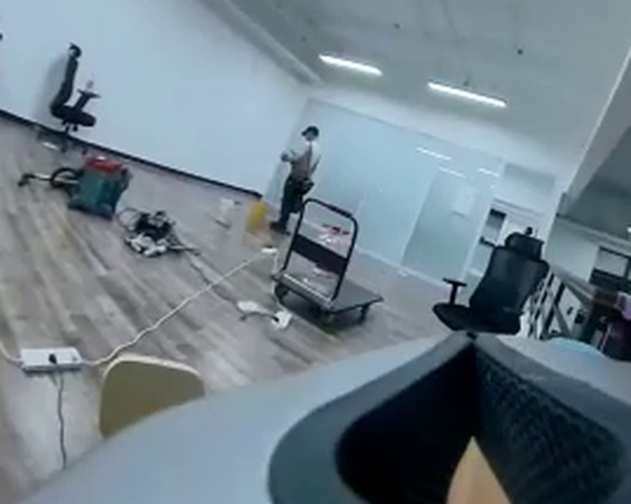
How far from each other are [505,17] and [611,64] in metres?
1.608

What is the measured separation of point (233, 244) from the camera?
399.6 centimetres

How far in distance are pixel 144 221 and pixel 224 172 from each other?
432.7cm

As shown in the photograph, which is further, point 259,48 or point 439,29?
point 259,48

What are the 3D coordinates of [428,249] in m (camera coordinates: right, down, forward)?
(1.902, 0.005, 6.017)

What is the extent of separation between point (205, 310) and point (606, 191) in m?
7.304

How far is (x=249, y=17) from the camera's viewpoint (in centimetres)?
528.4

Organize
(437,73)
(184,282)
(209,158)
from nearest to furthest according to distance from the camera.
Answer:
1. (184,282)
2. (437,73)
3. (209,158)

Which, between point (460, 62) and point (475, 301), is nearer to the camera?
point (475, 301)

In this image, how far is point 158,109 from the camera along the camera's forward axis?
5662 mm

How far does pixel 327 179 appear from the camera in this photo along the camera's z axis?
698.8cm

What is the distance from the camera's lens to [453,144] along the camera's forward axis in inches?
227.43

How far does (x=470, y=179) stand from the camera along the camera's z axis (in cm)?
566.0

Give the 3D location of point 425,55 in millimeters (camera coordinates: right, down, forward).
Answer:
(1788, -3533, 5512)

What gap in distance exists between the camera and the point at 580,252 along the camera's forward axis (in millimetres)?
6127

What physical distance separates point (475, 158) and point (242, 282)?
4.567 meters

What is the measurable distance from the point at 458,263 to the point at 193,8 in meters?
6.110

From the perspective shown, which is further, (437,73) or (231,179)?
(231,179)

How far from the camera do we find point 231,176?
7.348 m

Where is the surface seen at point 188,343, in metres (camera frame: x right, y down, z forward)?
(-0.659, 0.474, 1.972)

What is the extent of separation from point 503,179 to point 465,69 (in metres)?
2.145

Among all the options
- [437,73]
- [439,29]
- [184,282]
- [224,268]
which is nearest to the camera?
[184,282]

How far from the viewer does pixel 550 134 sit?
16.155ft
